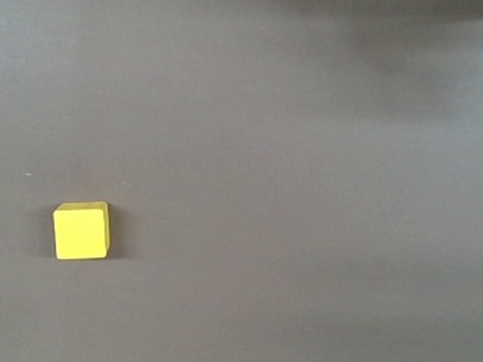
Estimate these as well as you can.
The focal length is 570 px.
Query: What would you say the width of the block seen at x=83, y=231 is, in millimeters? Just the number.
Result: 54
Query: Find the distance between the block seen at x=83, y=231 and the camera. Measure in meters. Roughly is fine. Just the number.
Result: 0.56
